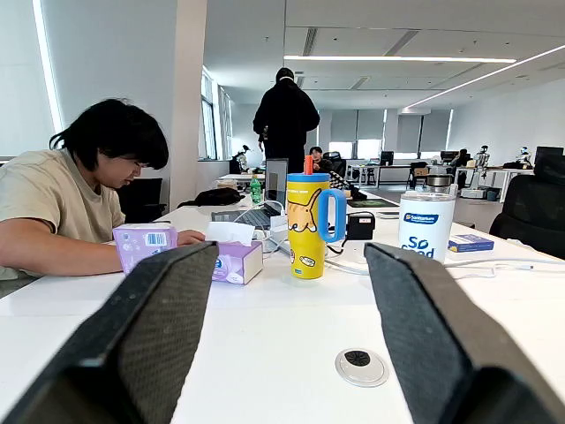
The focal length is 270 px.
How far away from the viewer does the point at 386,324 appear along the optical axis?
3.23 inches

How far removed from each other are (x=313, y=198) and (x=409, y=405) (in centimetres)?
43.7

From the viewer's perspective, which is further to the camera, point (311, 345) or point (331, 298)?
point (331, 298)

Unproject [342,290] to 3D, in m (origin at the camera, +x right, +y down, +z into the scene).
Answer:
(0.099, 0.108, 0.491)

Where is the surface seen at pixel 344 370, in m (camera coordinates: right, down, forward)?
(0.062, 0.154, 0.297)

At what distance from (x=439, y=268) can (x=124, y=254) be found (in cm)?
53.0

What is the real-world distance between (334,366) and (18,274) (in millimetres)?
685

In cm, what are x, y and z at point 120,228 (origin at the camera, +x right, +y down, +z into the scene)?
(-29.3, -0.5, 46.8)

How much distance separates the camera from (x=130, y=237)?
18.42 inches

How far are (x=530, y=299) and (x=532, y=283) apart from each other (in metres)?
0.079

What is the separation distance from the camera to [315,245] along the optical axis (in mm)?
517

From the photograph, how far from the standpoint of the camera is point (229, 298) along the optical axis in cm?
46.5

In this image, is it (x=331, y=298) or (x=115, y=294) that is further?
(x=331, y=298)

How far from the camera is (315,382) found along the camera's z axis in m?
0.286

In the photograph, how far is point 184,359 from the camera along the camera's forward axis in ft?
0.245

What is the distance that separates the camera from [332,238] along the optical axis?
0.493 meters

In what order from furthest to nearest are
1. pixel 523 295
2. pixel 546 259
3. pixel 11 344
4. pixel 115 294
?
pixel 546 259 > pixel 523 295 > pixel 11 344 > pixel 115 294

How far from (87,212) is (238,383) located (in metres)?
0.765

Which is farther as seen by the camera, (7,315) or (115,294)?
(7,315)

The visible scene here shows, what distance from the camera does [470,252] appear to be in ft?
2.182

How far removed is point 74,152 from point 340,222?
76.5 centimetres

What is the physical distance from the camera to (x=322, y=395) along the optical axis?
26.9cm

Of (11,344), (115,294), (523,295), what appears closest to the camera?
(115,294)
